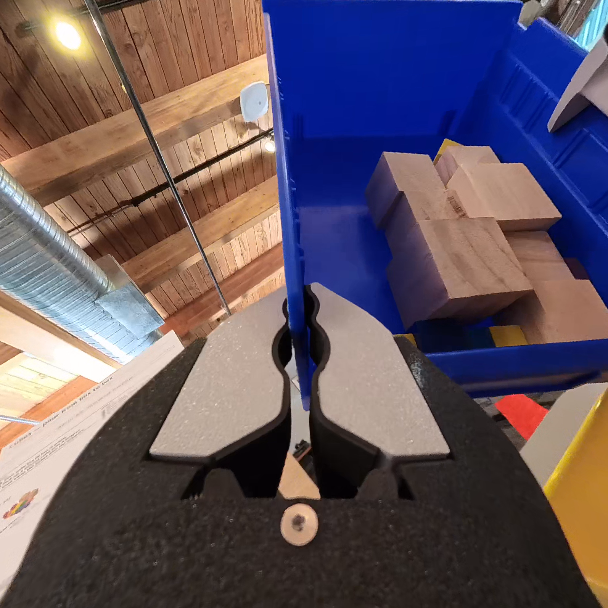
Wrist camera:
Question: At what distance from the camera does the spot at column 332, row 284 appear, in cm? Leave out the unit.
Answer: 22.1

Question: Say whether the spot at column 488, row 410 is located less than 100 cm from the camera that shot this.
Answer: Nope.

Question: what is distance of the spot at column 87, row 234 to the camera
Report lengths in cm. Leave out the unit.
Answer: 268.3

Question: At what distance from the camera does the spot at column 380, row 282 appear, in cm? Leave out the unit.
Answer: 22.3

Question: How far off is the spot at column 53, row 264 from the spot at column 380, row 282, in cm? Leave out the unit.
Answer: 219.8

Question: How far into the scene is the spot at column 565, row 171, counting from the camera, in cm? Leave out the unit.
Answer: 21.9

